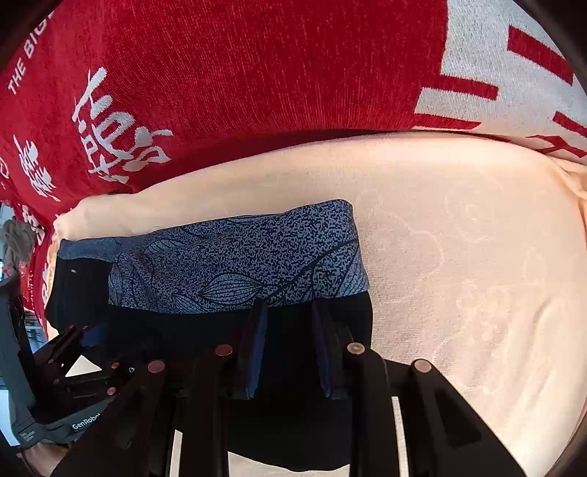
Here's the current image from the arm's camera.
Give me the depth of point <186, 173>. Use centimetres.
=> 20.4 cm
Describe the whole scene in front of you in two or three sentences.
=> A folded black piece of clothing with a dark blue, leaf-patterned band rests on a pale peach cloth. Behind it is a red fabric with white lettering and characters, and some clutter shows at the left edge. My black gripper comes in from the bottom of the view.
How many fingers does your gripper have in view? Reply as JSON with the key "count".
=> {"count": 2}
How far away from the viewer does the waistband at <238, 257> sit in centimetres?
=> 14.1 cm
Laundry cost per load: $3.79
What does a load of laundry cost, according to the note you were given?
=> $3.79 per load
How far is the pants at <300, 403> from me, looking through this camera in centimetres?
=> 10.6 cm
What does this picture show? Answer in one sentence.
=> A dark garment with a patterned blue band lies on a cream-coloured cloth below a red and white fabric, with black gripper fingers reaching over it.
